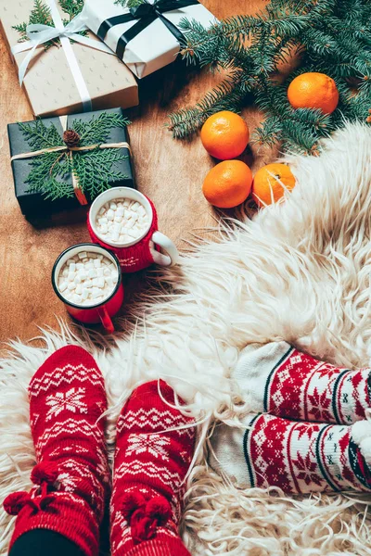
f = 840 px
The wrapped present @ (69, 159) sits 112 cm from the camera.
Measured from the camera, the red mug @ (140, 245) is 108 cm away.
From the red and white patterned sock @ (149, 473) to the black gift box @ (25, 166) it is 43 cm.
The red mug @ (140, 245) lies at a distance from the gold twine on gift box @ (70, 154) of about 16 cm.
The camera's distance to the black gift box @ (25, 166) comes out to 112 cm.
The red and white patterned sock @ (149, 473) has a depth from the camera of 105 cm.
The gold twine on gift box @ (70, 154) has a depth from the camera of 113 cm.
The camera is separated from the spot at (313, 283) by 111 cm.
